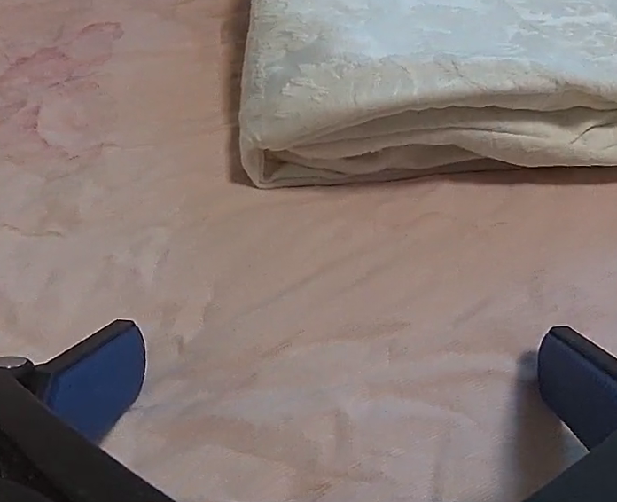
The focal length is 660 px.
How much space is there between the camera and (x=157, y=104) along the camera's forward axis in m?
0.234

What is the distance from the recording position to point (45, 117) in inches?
8.92

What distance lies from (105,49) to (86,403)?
184 millimetres

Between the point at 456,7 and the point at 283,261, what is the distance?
129mm

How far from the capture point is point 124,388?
141 mm

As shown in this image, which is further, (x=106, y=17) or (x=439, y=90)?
(x=106, y=17)

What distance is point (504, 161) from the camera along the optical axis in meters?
0.196

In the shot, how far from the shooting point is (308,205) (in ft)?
0.649

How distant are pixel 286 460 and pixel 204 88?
0.151 metres

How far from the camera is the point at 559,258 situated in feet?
0.594

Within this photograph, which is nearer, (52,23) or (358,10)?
(358,10)

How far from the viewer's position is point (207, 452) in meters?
0.140

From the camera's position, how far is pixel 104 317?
16.6 cm

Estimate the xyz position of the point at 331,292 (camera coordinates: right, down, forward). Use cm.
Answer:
(0.6, 1.1, 17.4)

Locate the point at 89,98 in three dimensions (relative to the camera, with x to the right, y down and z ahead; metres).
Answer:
(-0.083, -0.056, 0.236)

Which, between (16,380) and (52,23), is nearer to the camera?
(16,380)

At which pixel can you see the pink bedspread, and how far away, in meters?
(3, 201), 0.194 meters

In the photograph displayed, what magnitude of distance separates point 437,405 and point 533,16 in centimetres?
17.1

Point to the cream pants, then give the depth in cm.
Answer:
[518, 32], 22.6 cm
